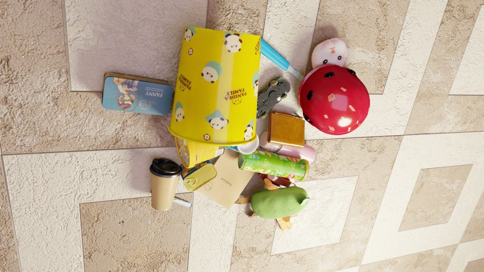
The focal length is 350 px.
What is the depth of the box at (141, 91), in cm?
89.5
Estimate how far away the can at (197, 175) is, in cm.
103.8
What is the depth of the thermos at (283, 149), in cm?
114.2
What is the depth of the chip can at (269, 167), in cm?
109.0
